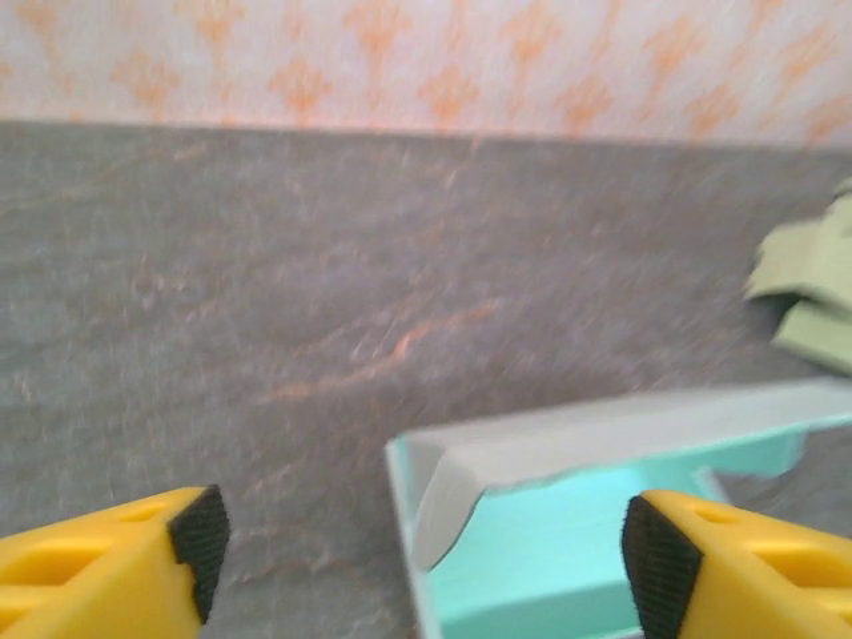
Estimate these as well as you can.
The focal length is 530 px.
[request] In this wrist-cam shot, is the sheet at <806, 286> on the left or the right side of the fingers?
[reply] right
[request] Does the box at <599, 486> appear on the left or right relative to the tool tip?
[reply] right
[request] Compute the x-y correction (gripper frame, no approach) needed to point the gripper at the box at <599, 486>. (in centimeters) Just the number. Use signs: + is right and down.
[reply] 9.9, 14.3
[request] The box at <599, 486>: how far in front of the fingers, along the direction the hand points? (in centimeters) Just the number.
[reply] 15.9
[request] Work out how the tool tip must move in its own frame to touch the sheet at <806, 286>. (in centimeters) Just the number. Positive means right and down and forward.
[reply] 28.2, 7.3, 29.3
